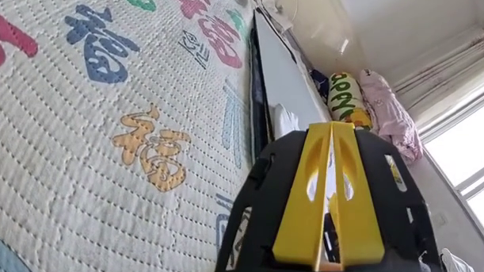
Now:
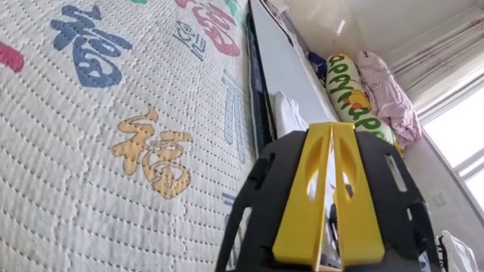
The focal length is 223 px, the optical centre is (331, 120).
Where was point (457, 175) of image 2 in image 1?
[459, 194]
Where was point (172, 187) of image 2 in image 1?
[167, 181]
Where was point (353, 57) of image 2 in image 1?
[355, 75]
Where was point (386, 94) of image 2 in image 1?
[387, 112]
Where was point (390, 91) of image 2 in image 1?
[391, 109]
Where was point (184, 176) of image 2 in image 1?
[179, 173]
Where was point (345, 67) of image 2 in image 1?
[347, 85]
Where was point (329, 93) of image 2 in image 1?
[331, 110]
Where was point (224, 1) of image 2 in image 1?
[229, 16]
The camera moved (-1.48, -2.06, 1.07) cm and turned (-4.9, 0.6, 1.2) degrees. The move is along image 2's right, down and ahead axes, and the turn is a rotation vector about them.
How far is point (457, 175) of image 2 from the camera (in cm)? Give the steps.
Match in image 1: (459, 194)
Lens distortion: too large to triangulate
Depth by eye ≈ 283.3 cm
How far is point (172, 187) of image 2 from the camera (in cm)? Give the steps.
Match in image 1: (167, 181)
Lens distortion: too large to triangulate
Depth by eye ≈ 23.2 cm
